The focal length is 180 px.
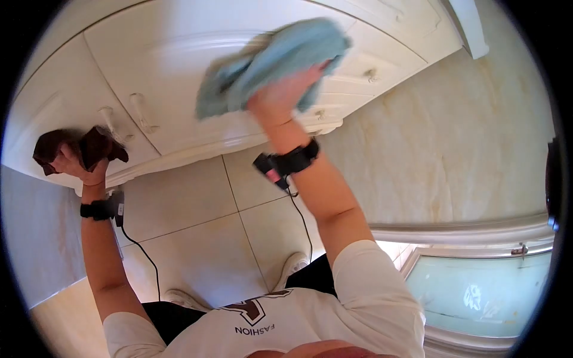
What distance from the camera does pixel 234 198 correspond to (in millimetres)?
671

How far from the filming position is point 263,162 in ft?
0.935

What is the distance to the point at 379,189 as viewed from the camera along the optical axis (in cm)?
58.7

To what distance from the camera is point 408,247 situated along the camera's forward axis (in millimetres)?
1002

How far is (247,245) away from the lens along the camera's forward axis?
66.3 centimetres

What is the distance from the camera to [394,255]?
0.954m

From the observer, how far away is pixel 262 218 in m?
0.699

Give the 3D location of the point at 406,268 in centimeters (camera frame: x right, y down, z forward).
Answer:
(84.0, 55.4, 92.5)

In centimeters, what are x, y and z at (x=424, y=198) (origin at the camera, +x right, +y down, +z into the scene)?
(42.3, 3.9, 41.9)

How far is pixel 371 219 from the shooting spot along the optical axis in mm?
641

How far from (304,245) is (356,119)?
1.737 feet

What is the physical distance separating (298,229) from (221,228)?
0.308 metres

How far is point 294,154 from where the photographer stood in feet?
0.893

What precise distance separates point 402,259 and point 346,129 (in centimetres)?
96.5

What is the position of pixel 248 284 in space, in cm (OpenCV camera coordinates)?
(-12.3, 37.5, 61.2)
